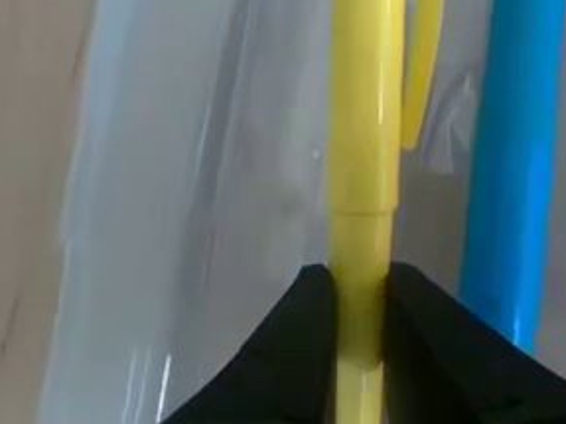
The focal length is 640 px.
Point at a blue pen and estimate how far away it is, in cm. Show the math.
Pixel: (521, 121)
Endpoints: (479, 104), (558, 112)
Size in the image = √((558 - 479)² + (112 - 104)²) = 79 px
Real size ≈ 1.4 cm
Distance from the camera = focal length × real size / size in the image = 640 × 1.4 / 79 = 11.3 cm
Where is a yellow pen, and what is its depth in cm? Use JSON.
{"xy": [363, 62], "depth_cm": 8.9}
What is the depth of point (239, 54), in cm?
13.5
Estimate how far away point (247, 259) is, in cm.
13.1
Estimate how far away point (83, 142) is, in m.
0.138
